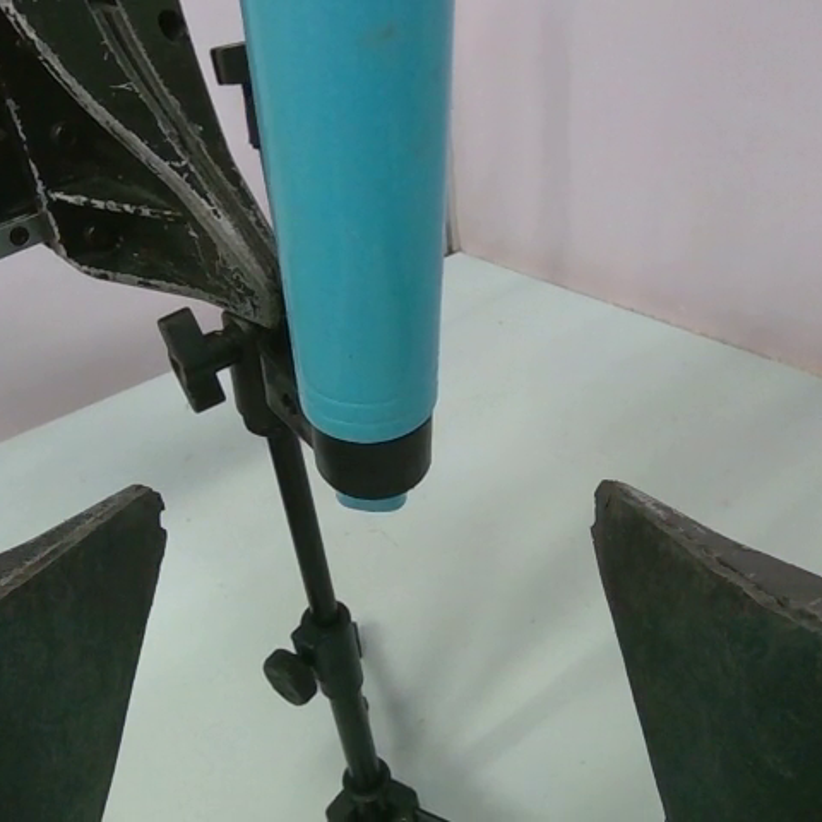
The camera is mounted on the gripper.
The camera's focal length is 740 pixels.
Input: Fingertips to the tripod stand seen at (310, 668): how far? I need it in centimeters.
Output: 14.6
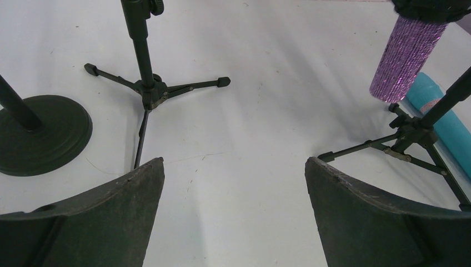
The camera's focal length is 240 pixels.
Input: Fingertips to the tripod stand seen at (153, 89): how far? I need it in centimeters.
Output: 20.0
